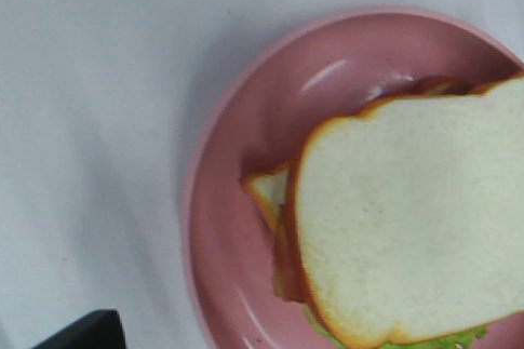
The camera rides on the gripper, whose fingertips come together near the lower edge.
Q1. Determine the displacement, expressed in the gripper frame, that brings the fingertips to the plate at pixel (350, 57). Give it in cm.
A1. Right 0.7 cm / up 4.7 cm / forward 16.1 cm.

